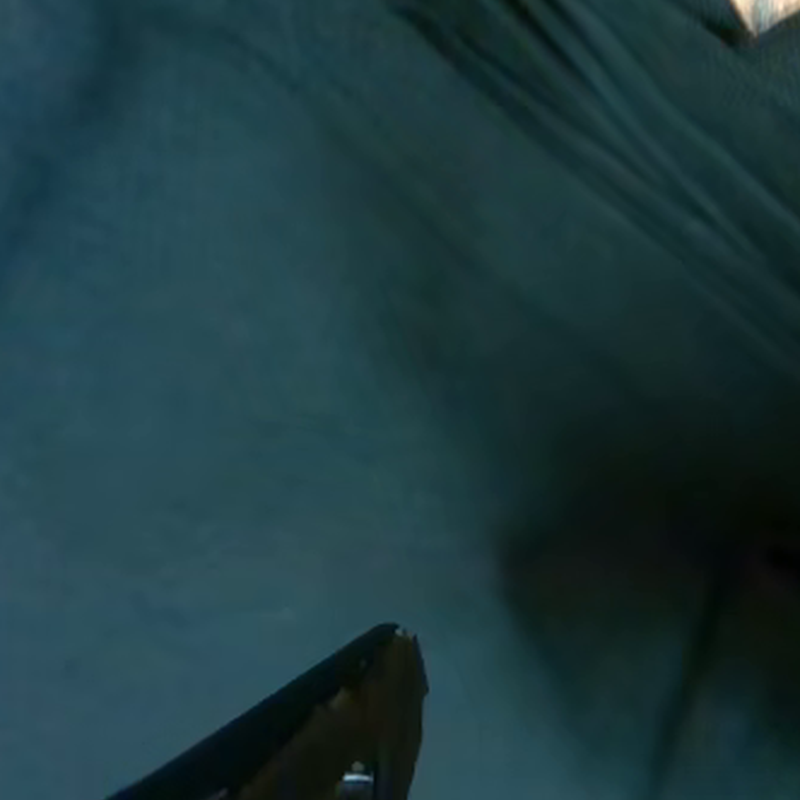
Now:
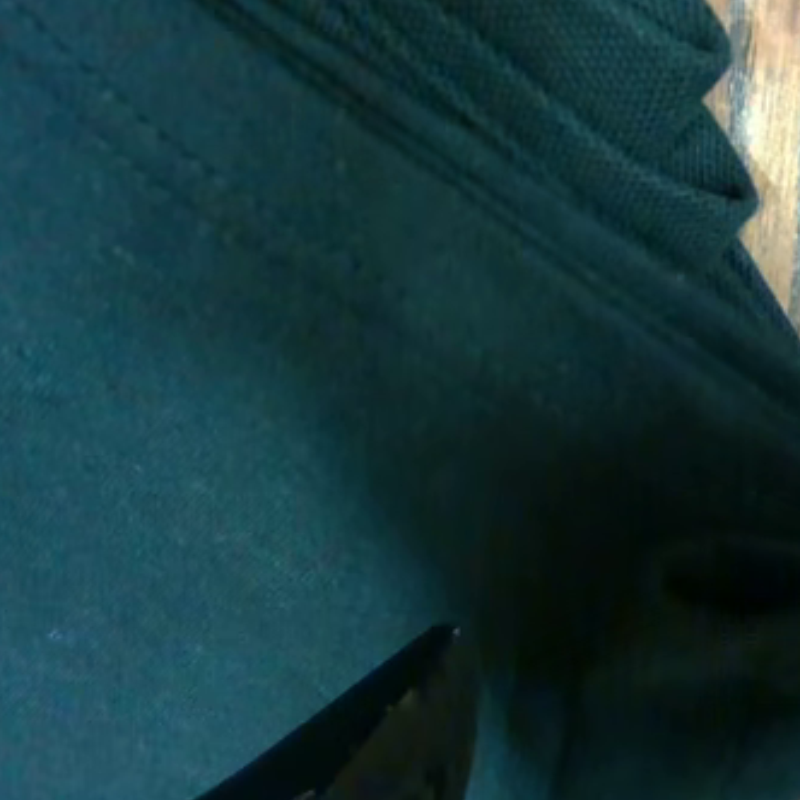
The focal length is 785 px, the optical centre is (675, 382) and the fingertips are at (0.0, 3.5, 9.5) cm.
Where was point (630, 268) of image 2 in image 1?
out of view
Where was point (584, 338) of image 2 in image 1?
[764, 383]
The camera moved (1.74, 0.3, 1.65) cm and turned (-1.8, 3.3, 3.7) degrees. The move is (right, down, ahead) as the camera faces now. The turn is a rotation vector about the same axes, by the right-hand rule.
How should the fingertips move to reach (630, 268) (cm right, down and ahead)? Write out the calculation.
In image 1: out of view, so can't triangulate
Estimated depth ~ 8.4 cm
Right of the camera = (x - centre x) * depth / focal length = (630 - 675) * 8.4 / 785 = -0.5 cm
Down from the camera = (y - centre y) * depth / focal length = (268 - 382) * 8.4 / 785 = -1.2 cm
From the fingertips = (right, down, depth) - fingertips = (-0.5, -1.2, 8.4) - (0.0, 3.5, 9.5) = (-0.5, -4.7, -1.1) cm
Would the fingertips close on that exact spot? no
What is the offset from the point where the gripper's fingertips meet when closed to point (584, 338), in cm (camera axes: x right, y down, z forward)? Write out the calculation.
In image 1: (764, 383)
Lens distortion: small
With the camera's turn undone = (764, 383) rotated by (1.8, -3.3, -3.7) degrees = (718, 354)
Shift in x = 718 - 584 = 134 px
Pixels from centre = 718 - 675 = 43 px
Depth = (focal length * move right - pixels from centre * move ahead) / shift = (785 * 1.74 - 43 * 1.65) / 134 = (1365.9 - 70.95) / 134 = 1294.95 / 134 = 9.7 cm
Right of the camera = (x - centre x) * depth / focal length = (584 - 675) * 9.7 / 785 = -1.1 cm
Down from the camera = (y - centre y) * depth / focal length = (338 - 382) * 9.7 / 785 = -0.5 cm
From the fingertips = (right, down, depth) - fingertips = (-1.1, -0.5, 9.7) - (0.0, 3.5, 9.5) = (-1.1, -4.0, 0.2) cm
Would the fingertips close on that exact spot? no
